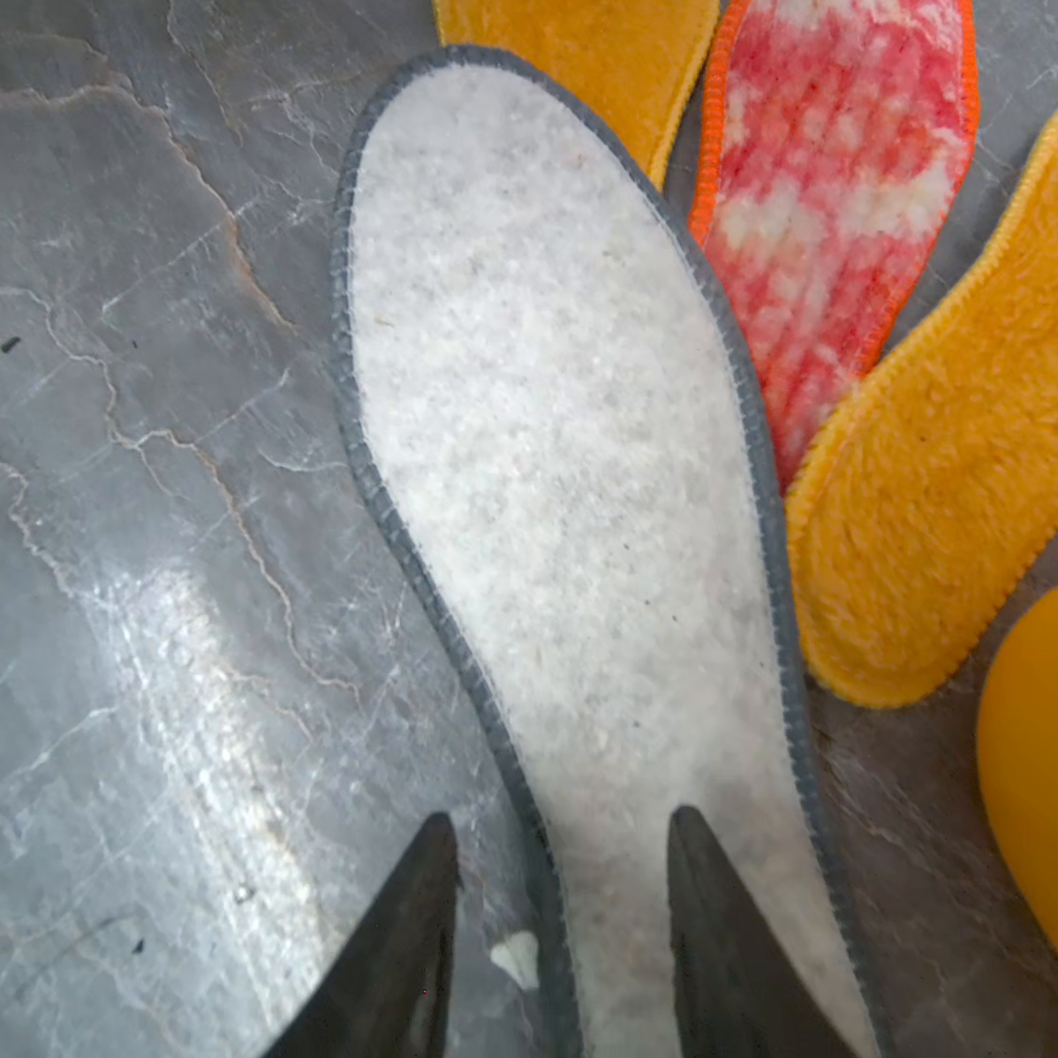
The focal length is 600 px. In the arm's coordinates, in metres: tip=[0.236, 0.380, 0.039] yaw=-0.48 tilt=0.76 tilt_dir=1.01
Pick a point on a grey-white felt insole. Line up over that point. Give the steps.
Grey-white felt insole: at (557, 410)
Spot straight below the gripper: (547, 828)
Error right in the image ≈ 0.000 m
Error up in the image ≈ 0.076 m
Image right, in the arm's axes = (cos(yaw), sin(yaw)) = (cos(-0.48), sin(-0.48)) = (0.887, -0.462)
Image up, in the arm's axes = (-sin(yaw), cos(yaw)) = (0.462, 0.887)
Move = error right · image right + error up · image up = 0.000 · (0.887, -0.462) + 0.076 · (0.462, 0.887) = (0.035, 0.067) m
New position = tip + move = (0.236, 0.380) + (0.035, 0.067) = (0.271, 0.447) m
Distance to move = √(0.035² + 0.067²) = 0.076 m
Lined up to begin with (within 0.02 m)? 0.076 ≥ 0.02, so no
